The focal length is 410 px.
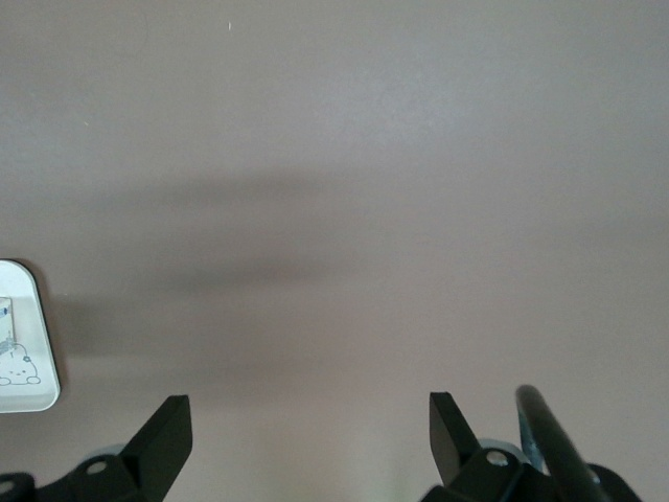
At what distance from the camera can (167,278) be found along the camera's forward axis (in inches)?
20.72

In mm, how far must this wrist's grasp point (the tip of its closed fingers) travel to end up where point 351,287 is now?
371

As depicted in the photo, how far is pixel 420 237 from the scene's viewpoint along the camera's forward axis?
516 millimetres

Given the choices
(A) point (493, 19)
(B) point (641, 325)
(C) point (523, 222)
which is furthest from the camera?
(B) point (641, 325)

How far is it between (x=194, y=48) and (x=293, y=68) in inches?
4.43

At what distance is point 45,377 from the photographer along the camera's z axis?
0.558 metres

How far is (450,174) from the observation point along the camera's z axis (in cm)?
49.5

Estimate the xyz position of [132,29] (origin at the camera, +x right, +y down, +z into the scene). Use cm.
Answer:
(-22.9, -24.9, 44.8)

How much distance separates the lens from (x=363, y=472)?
613mm

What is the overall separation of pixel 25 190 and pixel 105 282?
0.144 metres

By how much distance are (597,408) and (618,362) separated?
0.255ft

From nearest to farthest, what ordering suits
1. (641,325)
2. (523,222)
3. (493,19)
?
(493,19) → (523,222) → (641,325)

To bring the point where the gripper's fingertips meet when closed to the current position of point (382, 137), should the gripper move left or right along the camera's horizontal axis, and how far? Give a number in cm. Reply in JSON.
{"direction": "right", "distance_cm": 6.5}

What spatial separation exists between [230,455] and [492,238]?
0.489 meters

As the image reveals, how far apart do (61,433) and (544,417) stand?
697 mm

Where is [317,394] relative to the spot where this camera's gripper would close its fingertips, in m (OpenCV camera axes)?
(-0.017, 0.143, 0.412)

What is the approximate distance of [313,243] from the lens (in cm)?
51.6

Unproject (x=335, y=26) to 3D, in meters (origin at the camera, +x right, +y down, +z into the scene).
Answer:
(-0.002, -0.253, 0.450)

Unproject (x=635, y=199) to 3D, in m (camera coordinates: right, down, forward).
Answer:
(0.377, -0.068, 0.506)

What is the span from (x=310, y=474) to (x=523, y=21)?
66.8cm

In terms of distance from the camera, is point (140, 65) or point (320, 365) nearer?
point (140, 65)

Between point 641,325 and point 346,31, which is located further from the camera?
point 641,325

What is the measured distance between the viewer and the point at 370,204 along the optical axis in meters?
0.504

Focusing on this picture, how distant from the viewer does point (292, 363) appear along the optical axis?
1.843 feet

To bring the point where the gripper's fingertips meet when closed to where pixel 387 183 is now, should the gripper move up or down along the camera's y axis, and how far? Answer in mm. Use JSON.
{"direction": "up", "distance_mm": 145}

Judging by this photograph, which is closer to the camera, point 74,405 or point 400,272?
point 400,272

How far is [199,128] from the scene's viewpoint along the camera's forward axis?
1.564 ft
